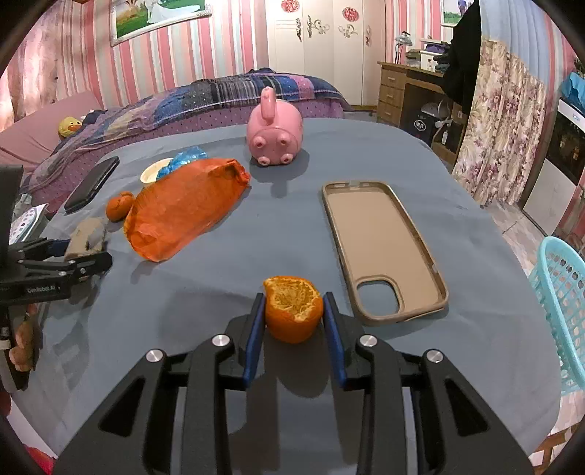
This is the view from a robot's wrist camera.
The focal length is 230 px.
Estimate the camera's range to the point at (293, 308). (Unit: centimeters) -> 10.4 cm
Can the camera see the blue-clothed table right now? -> yes
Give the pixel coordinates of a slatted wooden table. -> no slatted wooden table in this image
